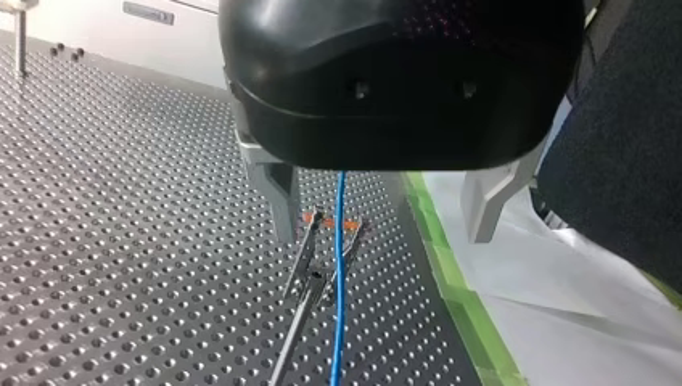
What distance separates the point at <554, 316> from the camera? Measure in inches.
22.7 inches.
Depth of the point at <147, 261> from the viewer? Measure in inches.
17.0 inches.
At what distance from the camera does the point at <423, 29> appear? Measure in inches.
2.8 inches.
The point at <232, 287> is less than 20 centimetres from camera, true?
No.
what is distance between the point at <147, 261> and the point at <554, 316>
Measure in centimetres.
45.1 centimetres.
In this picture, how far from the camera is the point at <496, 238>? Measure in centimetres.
72.7 centimetres.
